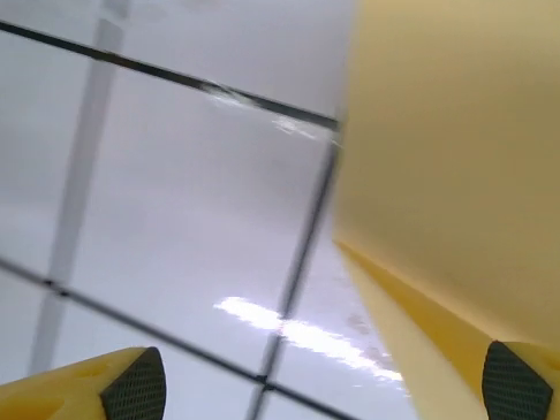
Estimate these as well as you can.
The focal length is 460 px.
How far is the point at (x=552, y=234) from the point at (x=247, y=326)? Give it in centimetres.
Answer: They're about 11.1 centimetres apart.
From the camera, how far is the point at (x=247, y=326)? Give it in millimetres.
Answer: I'd estimate 175 millimetres.
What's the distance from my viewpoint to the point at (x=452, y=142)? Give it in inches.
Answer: 5.6 inches.
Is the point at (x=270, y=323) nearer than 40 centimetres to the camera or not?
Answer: yes
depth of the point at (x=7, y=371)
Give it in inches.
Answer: 8.6 inches, roughly.
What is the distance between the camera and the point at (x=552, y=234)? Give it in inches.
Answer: Approximately 5.4 inches.
